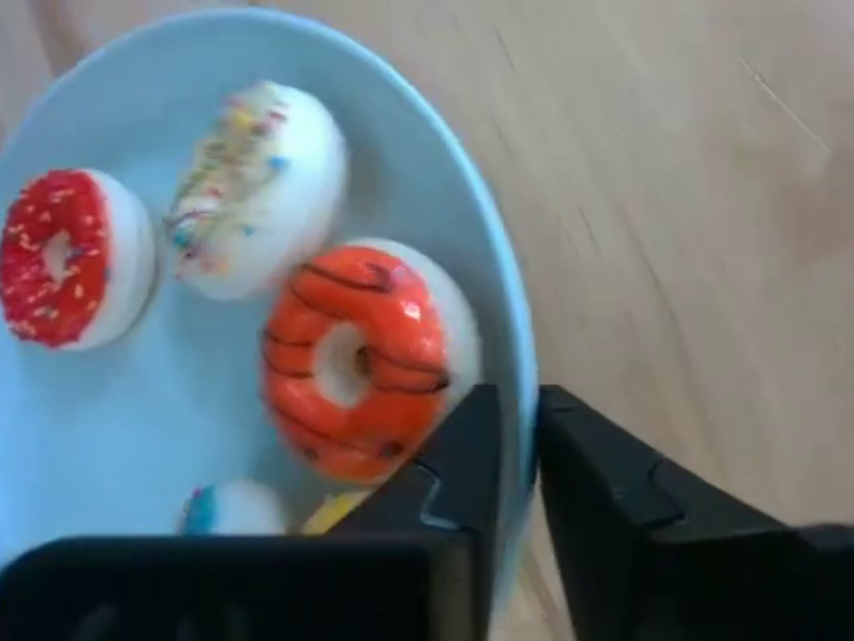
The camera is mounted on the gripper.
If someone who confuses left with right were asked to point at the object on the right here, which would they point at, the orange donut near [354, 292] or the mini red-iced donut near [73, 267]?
The mini red-iced donut.

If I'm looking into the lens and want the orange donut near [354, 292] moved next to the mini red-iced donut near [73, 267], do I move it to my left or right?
Right.

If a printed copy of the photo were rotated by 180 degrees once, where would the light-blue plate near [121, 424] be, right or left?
Right.

